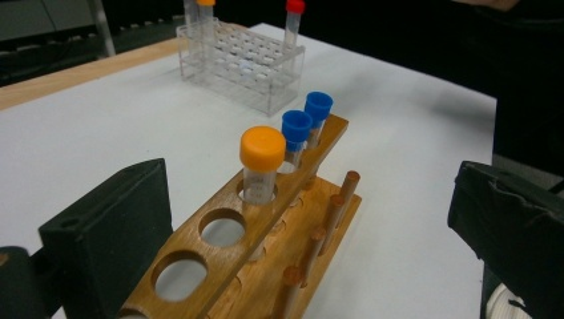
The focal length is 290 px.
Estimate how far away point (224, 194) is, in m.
0.15
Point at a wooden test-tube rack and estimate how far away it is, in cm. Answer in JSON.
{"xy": [237, 291], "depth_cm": 18.7}
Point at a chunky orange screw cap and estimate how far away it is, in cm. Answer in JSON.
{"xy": [264, 141], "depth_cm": 12.9}
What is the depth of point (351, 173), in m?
0.20
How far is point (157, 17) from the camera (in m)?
2.32
